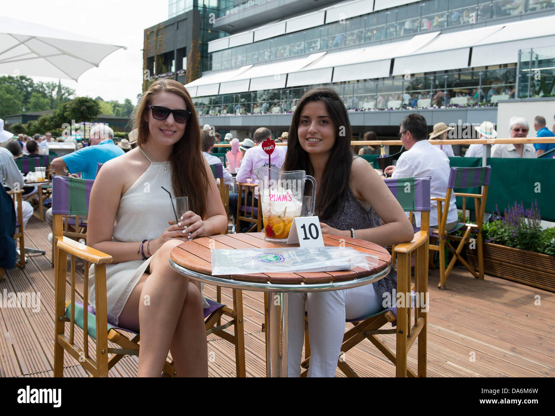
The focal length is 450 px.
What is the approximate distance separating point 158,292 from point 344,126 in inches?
44.1

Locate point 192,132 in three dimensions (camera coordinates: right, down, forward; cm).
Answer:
(-42, -37, 219)

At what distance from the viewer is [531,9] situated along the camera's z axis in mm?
15269

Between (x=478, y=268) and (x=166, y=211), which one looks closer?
(x=166, y=211)

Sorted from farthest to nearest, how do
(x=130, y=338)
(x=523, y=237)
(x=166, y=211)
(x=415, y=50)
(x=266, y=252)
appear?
1. (x=415, y=50)
2. (x=523, y=237)
3. (x=130, y=338)
4. (x=166, y=211)
5. (x=266, y=252)

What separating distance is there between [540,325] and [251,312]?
1.99 m

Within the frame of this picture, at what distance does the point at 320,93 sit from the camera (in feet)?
6.88

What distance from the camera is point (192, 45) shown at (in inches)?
1385

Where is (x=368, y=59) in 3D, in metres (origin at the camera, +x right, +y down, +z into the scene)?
(3.98, -6.51, 19.55)

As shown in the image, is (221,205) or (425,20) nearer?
(221,205)

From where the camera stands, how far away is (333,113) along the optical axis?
6.80ft

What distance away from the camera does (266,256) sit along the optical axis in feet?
4.62

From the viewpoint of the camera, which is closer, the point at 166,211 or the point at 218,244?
the point at 218,244

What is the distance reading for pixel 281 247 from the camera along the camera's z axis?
1594 millimetres

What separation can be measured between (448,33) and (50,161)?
51.6 feet

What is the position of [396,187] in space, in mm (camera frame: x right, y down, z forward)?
(636, -109, 2384)

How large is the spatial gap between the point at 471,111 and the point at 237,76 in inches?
680

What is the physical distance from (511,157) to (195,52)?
110 ft

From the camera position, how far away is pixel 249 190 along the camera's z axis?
5883 mm

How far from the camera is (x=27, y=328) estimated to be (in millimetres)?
2909

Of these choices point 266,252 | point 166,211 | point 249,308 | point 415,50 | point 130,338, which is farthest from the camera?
point 415,50

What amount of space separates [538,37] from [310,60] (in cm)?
1189

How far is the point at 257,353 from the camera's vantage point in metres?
2.57
